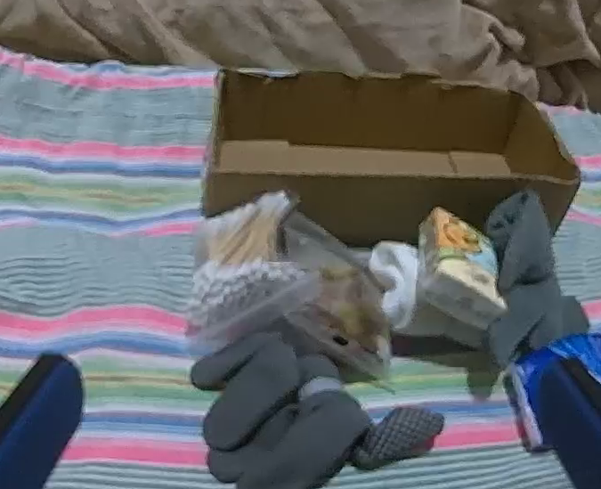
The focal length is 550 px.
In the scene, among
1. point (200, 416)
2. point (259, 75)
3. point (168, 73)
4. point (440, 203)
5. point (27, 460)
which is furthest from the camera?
point (168, 73)

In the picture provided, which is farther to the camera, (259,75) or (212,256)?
(259,75)

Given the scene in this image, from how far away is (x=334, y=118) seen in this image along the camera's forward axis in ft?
1.42

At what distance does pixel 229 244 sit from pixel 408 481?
0.16 meters

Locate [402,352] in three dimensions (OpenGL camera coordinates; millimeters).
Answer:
(60, -64, -314)

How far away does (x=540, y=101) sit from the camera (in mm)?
577

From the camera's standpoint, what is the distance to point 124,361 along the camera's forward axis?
0.28 metres

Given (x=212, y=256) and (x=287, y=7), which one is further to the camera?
(x=287, y=7)

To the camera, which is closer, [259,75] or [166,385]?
[166,385]

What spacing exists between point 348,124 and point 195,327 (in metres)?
0.22

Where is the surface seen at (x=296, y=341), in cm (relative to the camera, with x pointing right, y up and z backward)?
(-0.2, -5.0, -27.7)

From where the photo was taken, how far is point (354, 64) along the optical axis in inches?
20.39

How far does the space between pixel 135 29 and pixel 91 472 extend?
16.62 inches

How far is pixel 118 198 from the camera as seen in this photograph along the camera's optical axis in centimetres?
40.3

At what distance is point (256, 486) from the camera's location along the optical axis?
0.24m

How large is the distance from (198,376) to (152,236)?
12.4 cm

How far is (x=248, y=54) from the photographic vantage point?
517mm

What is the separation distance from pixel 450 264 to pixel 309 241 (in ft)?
0.27

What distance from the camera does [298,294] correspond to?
275 millimetres

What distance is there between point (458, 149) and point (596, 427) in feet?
1.31

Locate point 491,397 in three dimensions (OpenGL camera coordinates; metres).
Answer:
(0.111, -0.091, -0.298)

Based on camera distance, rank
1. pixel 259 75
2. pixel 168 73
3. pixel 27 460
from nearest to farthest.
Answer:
pixel 27 460, pixel 259 75, pixel 168 73

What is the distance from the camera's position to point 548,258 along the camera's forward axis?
1.060 feet
